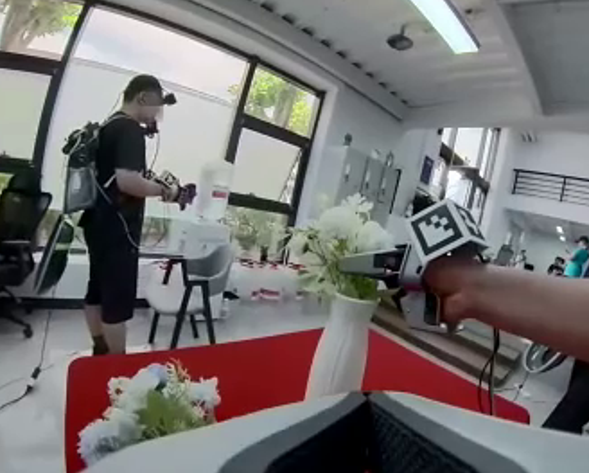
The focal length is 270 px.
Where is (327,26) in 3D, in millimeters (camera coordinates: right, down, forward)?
(214, -2075, 2355)

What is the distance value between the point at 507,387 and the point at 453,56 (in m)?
3.218

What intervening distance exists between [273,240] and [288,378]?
9.840 ft

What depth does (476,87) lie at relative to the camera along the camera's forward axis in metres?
2.417

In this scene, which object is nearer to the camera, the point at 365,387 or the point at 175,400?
the point at 175,400

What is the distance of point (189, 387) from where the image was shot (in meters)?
0.368

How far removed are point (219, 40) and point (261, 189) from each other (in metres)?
1.661

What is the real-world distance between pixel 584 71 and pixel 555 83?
355 mm

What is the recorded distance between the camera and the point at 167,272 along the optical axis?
191.6cm

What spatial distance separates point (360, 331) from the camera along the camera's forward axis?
1.257ft

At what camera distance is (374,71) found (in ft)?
9.625

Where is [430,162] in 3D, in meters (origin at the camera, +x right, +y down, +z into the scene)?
(2.145, -1.255, 3.991)

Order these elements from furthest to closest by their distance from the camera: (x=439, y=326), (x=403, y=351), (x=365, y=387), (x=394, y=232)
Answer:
(x=394, y=232) > (x=403, y=351) > (x=365, y=387) > (x=439, y=326)

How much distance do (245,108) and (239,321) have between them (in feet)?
7.145

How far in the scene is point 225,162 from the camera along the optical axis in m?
2.313

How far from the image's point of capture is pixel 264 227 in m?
3.421

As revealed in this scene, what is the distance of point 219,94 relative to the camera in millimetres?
2751

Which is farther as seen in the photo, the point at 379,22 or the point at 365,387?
the point at 379,22

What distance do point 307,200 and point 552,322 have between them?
3.120 m

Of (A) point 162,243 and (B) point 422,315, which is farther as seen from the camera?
(A) point 162,243

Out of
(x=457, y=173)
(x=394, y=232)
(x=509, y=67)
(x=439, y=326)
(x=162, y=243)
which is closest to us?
(x=439, y=326)

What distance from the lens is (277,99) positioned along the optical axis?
3080 millimetres

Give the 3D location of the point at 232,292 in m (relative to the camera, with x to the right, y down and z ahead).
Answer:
(-0.613, 0.532, 2.679)
